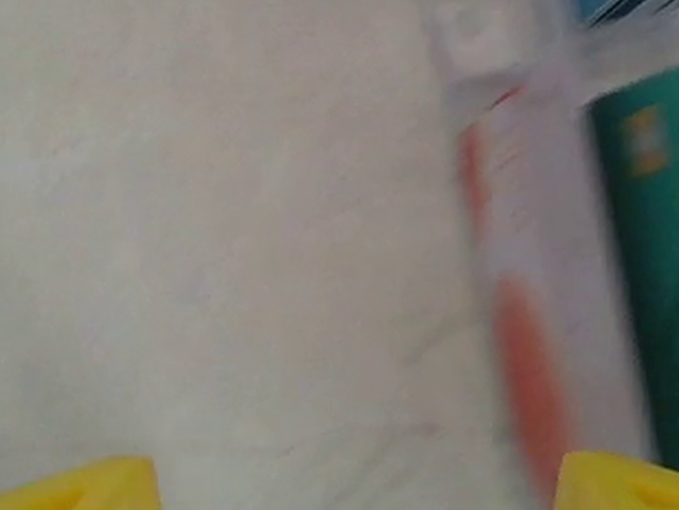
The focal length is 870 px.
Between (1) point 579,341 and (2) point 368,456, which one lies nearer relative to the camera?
(1) point 579,341

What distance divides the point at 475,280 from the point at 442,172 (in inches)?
1.07

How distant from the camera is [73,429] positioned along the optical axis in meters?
0.238

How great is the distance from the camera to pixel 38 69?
23.5 centimetres

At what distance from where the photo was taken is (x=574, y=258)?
0.152 m

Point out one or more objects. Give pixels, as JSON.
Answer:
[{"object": "clear tray", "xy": [497, 51]}]

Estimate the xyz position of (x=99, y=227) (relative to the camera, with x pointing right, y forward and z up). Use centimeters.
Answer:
(-6.5, 23.3, 0.8)

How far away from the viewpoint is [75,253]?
23.5 centimetres

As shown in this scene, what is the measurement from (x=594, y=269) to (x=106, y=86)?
0.466ft

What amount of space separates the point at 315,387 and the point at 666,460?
0.288 feet

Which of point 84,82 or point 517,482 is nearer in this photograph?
point 517,482

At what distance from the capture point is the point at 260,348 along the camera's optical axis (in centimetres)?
22.4

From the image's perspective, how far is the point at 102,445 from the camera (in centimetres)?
23.6

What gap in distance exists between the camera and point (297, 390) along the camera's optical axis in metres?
0.222

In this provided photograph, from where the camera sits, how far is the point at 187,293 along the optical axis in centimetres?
22.8

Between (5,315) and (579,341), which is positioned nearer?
(579,341)

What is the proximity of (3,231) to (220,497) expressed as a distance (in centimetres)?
9.4

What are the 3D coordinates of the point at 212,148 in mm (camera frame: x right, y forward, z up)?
(-33, 224, 28)
